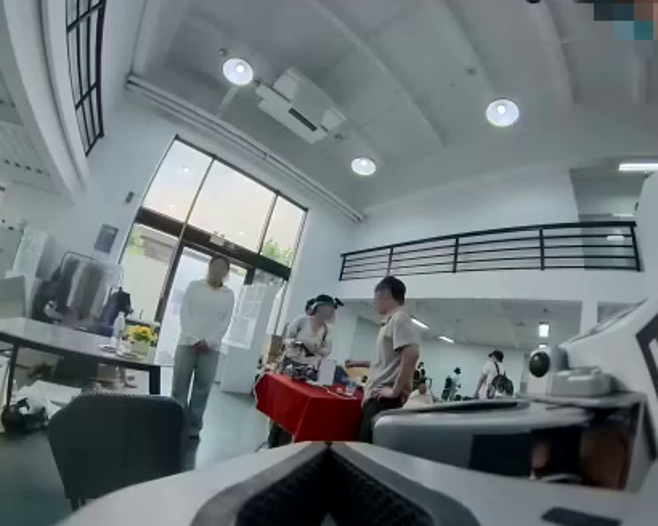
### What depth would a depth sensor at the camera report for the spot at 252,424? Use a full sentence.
In camera coordinates, the spot at 252,424 has a depth of 231cm.

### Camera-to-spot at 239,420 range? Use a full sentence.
The spot at 239,420 sits 232cm from the camera.

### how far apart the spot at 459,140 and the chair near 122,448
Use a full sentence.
The direct distance between the spot at 459,140 and the chair near 122,448 works out to 663cm.

